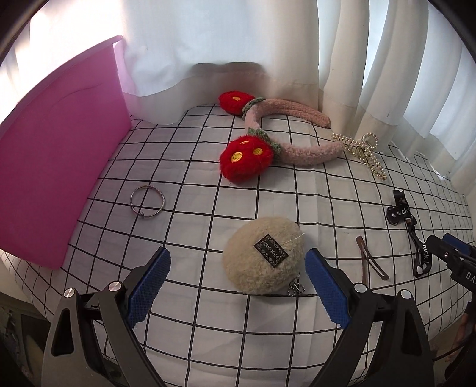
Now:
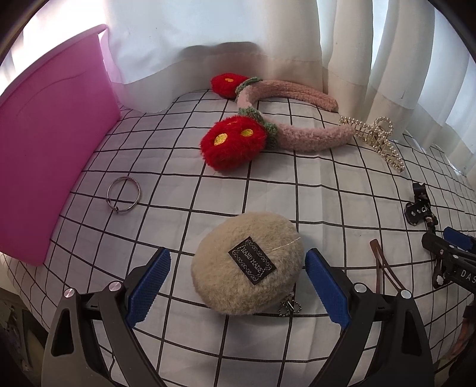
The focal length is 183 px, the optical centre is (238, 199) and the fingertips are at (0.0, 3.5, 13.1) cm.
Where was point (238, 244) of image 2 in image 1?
[260, 239]
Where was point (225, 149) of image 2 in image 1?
[241, 165]
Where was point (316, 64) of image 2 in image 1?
[313, 86]
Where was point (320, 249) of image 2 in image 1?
[317, 246]
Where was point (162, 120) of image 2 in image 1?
[175, 133]
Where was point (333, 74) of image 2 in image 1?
[328, 97]
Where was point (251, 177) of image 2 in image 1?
[260, 187]
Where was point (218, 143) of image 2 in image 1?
[235, 160]
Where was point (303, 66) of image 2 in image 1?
[302, 88]
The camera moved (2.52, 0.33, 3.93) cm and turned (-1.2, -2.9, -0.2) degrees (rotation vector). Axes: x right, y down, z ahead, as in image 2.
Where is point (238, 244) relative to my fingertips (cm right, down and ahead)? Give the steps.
Same point in image 1: (260, 239)
Lens distortion: small
Without the rotation = (260, 239) rotated by (1.2, 2.9, 0.2) degrees = (269, 235)
Parallax in x = 269 − 238 = 31 px
Pixels from centre = 269 − 238 = 31 px
Depth = (focal length × move right − pixels from centre × move ahead) ÷ parallax = (183 × 2.52 − 31 × 3.93) ÷ 31 = (461.16 − 121.83) ÷ 31 = 339.33 ÷ 31 = 10.9 cm
Right of the camera = (x − centre x) × depth ÷ focal length = (238 − 238) × 10.9 ÷ 183 = 0.0 cm
Down from the camera = (y − centre y) × depth ÷ focal length = (244 − 199) × 10.9 ÷ 183 = 2.7 cm
From the fingertips = (right, down, depth) − fingertips = (0.0, 2.7, 10.9) − (0.0, 3.5, 13.1) = (0.0, -0.8, -2.2) cm
If I closed now, would that point be between the fingertips? maybe
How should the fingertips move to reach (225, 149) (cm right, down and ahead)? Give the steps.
Same point in image 1: (241, 165)
Lens distortion: small
Without the rotation = (241, 165) rotated by (1.2, 2.9, 0.2) degrees = (250, 161)
Parallax in x = 250 − 225 = 25 px
Pixels from centre = 250 − 238 = 12 px
Depth = (focal length × move right − pixels from centre × move ahead) ÷ parallax = (183 × 2.52 − 12 × 3.93) ÷ 25 = (461.16 − 47.16) ÷ 25 = 414 ÷ 25 = 16.6 cm
Right of the camera = (x − centre x) × depth ÷ focal length = (225 − 238) × 16.6 ÷ 183 = -1.2 cm
Down from the camera = (y − centre y) × depth ÷ focal length = (149 − 199) × 16.6 ÷ 183 = -4.5 cm
From the fingertips = (right, down, depth) − fingertips = (-1.2, -4.5, 16.6) − (0.0, 3.5, 13.1) = (-1.2, -8.0, 3.5) cm
If I closed now, would that point be between the fingertips? no
